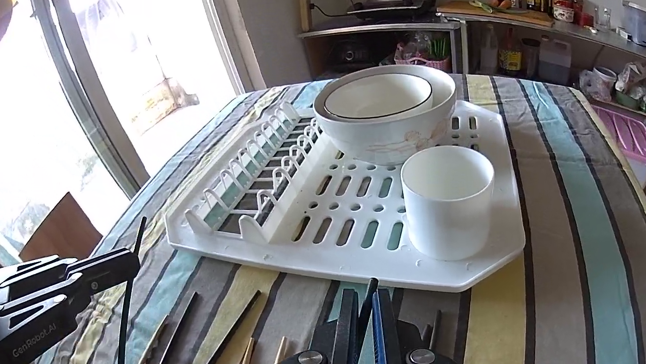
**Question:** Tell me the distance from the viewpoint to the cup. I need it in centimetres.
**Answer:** 18.7

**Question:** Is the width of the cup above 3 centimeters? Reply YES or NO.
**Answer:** YES.

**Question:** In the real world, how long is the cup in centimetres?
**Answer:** 9.0

